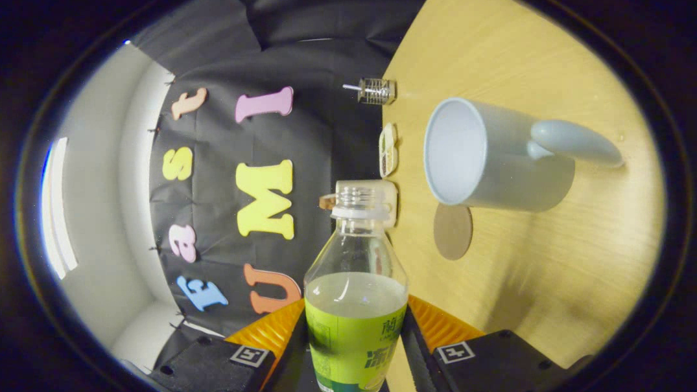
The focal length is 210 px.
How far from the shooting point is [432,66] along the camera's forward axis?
12.39 inches

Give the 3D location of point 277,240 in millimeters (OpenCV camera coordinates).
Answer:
(-311, 221, 861)

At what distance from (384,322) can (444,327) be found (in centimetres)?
3.4

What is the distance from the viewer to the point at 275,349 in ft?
0.21

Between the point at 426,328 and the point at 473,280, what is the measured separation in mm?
157

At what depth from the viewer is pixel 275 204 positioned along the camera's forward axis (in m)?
0.85

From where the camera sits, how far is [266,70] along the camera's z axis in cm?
75.8

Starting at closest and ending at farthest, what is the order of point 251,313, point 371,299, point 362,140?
1. point 371,299
2. point 362,140
3. point 251,313

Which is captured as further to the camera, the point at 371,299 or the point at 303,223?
the point at 303,223

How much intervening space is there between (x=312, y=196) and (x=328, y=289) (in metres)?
0.75

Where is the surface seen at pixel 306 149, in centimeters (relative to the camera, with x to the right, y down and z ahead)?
(-16.8, -21.4, 81.1)

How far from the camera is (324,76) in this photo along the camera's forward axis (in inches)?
30.05

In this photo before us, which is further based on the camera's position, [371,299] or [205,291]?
[205,291]

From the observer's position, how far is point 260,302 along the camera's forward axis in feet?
2.94

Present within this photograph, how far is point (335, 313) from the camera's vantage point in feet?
0.29

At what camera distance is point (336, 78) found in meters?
0.76

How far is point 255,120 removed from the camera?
0.80 m

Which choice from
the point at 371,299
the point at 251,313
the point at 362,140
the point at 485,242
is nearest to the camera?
the point at 371,299

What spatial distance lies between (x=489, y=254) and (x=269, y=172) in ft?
2.74

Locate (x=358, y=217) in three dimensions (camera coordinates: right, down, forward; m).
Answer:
(0.005, 0.013, 0.109)

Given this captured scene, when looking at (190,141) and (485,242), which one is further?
(190,141)

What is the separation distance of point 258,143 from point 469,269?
2.918 feet

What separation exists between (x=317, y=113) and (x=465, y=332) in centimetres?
87.7
